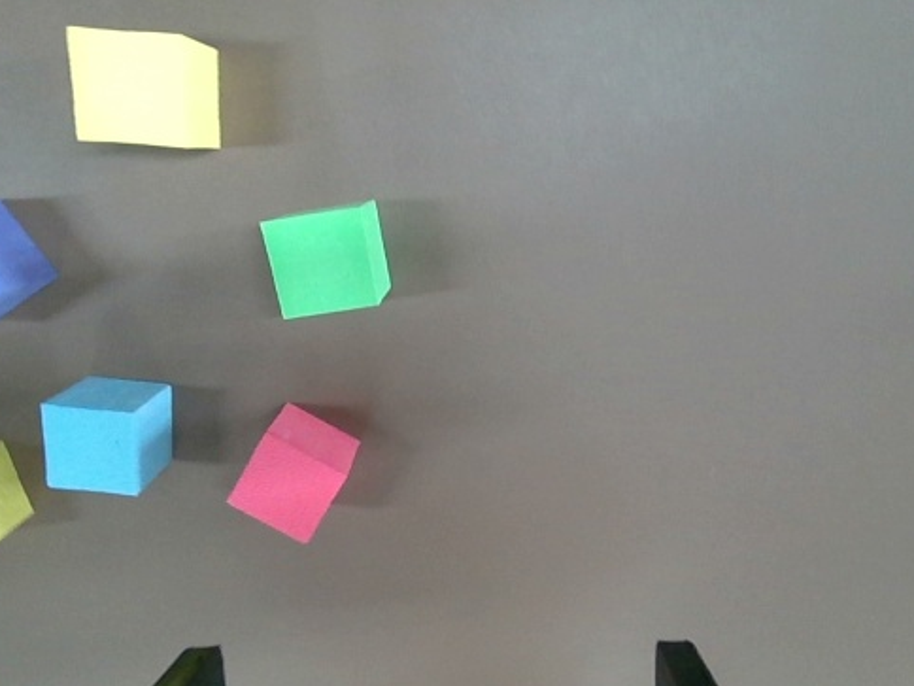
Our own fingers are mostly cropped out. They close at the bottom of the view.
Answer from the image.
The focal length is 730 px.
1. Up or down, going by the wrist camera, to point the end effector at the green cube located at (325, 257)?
up
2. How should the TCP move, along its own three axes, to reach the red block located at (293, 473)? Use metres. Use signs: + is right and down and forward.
(-0.115, 0.031, 0.315)
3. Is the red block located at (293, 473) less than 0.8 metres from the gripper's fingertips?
Yes
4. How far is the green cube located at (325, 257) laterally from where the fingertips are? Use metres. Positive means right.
-0.085
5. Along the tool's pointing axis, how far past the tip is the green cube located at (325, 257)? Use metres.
0.290
